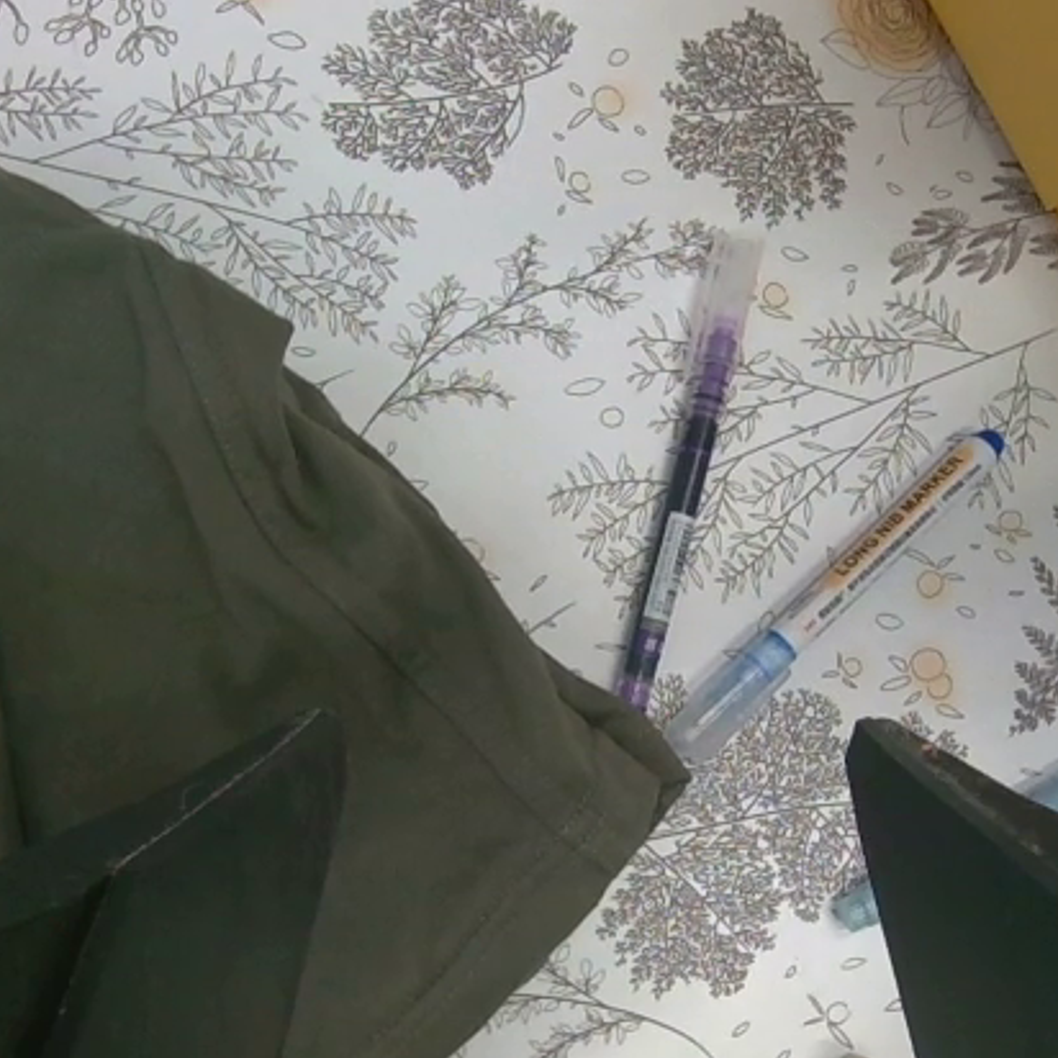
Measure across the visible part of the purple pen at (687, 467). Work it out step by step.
Real size ≈ 13.4 cm
Edge pixels: (637, 704), (737, 240)
Size in pixels = √((737 - 637)² + (704 - 240)²) = 475 px
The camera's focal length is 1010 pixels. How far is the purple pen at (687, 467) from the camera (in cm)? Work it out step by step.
Depth = focal length · real size / size in pixels = 1010 · 13.4 / 475 = 28.5 cm
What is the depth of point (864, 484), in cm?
29.8
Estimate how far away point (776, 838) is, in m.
0.289
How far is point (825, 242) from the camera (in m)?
0.298
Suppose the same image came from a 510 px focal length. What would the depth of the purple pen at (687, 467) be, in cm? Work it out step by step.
Depth = focal length · real size / size in pixels = 510 · 13.4 / 475 = 14.4 cm
